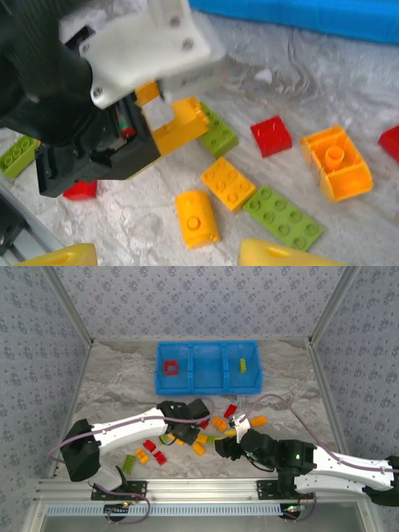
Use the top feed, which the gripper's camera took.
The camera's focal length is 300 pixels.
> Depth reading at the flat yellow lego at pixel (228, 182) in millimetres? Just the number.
291
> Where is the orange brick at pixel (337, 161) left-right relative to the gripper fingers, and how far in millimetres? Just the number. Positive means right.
140
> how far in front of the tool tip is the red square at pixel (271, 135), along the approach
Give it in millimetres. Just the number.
201
